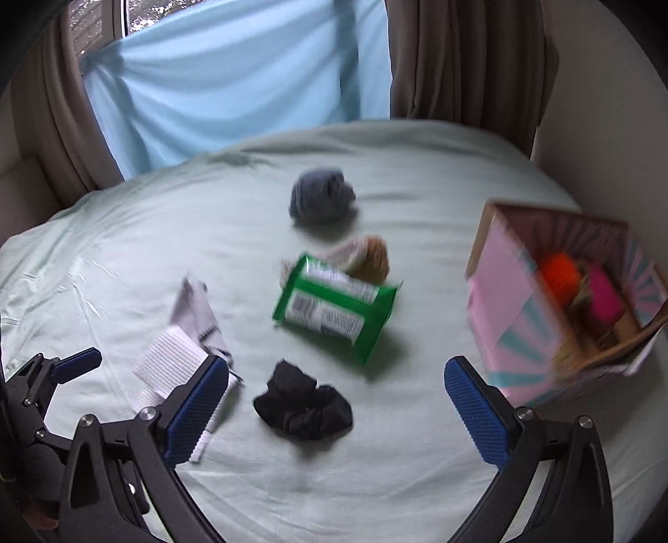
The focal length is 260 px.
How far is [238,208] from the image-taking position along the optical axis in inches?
15.96

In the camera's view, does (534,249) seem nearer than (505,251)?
No

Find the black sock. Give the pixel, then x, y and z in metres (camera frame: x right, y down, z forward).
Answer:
(303, 401), at (-0.023, 0.087, 0.177)

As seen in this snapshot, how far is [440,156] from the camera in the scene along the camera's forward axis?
47.5cm

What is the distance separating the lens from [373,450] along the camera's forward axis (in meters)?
0.165

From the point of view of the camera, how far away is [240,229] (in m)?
0.362

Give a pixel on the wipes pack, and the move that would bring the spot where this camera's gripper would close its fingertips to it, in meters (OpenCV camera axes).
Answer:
(334, 309), offset (0.000, -0.017, 0.082)

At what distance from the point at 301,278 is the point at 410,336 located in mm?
114

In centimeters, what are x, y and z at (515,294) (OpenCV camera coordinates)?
(13.2, 0.6, 15.2)

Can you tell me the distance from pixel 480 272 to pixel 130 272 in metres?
0.485

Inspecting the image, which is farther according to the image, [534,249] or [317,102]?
[317,102]

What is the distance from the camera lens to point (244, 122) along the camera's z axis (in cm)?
76.3

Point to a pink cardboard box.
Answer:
(564, 301)

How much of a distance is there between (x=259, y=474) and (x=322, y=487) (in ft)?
0.166

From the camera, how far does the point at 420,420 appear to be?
0.579ft

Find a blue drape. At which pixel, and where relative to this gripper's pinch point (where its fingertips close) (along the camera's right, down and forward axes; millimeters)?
(234, 84), offset (-352, -748, 514)

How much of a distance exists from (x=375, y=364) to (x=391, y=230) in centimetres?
18.6

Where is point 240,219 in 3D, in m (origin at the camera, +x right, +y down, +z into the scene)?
(-0.149, -0.106, 0.381)

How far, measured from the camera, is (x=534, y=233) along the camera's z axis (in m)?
0.206

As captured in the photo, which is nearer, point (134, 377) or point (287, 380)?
point (287, 380)

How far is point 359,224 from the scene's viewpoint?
0.342 metres
